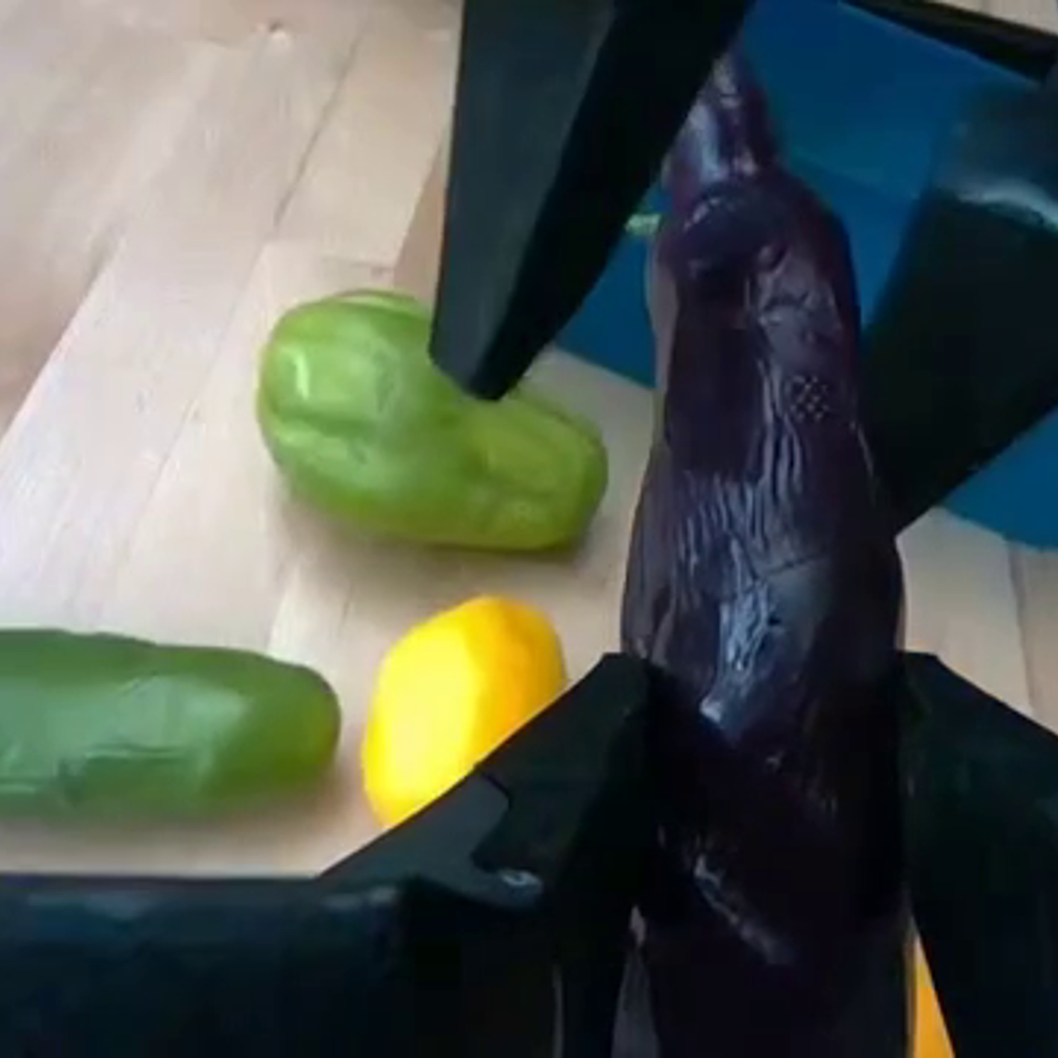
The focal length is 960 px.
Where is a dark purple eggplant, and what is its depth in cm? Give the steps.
Position in the image: (756, 504)
Edge pixels: (628, 558), (896, 553)
Size in pixels = √((896 - 628)² + (558 - 553)²) = 268 px
Real size ≈ 2.9 cm
Distance = focal length · real size / size in pixels = 960 · 2.9 / 268 = 10.4 cm
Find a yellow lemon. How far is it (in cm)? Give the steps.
Position in the image: (456, 692)
Edge pixels: (361, 766), (542, 615)
Size in pixels = √((542 - 361)² + (766 - 615)²) = 236 px
Real size ≈ 5.6 cm
Distance = focal length · real size / size in pixels = 960 · 5.6 / 236 = 22.8 cm
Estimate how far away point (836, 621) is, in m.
0.094
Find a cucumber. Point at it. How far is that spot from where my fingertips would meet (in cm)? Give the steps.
Where the fingertips would meet: pixel (746, 706), depth ≈ 11.0 cm
Cucumber: pixel (4, 706), depth ≈ 20.8 cm
Forward = object depth - fingertip depth = 20.8 - 11.0 = 9.8 cm
Right of the fingertips ≈ -15.4 cm
Down from the fingertips ≈ 1.8 cm
Straight-line distance = √(forward² + right² + down²) = √(9.8² + (-15.4)² + 1.8²) = 18.3 cm
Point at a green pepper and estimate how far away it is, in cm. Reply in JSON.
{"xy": [415, 427], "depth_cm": 25.6}
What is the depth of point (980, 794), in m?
0.074
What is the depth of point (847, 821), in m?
0.092
